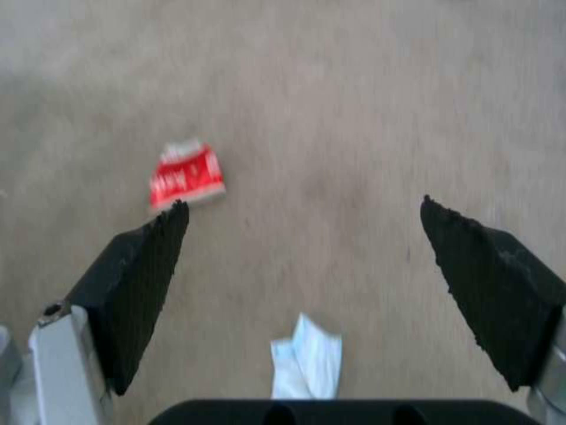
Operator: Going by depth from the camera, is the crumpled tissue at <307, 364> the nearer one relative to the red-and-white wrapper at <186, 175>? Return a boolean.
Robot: True
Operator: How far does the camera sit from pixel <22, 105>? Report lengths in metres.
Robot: 0.868 m.
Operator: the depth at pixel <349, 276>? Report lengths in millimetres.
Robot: 515 mm.
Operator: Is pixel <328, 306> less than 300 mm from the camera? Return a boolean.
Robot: False
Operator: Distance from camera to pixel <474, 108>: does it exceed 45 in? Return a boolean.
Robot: False
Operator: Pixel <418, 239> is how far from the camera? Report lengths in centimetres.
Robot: 53.7 cm.
